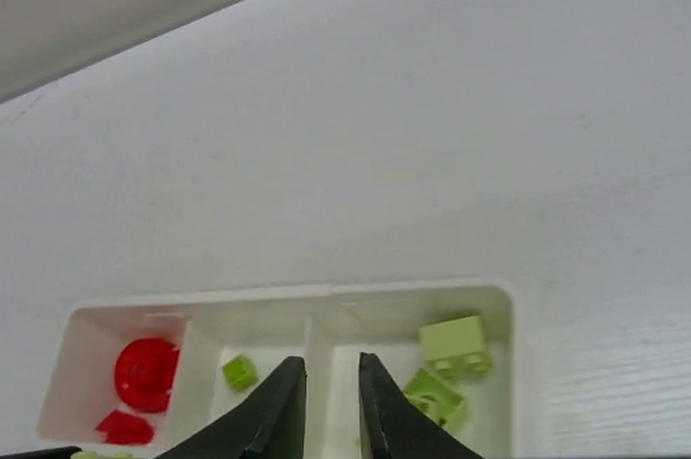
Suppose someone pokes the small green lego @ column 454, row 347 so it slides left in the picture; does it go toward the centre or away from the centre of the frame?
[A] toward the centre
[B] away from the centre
A
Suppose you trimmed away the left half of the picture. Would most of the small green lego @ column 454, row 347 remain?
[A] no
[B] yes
B
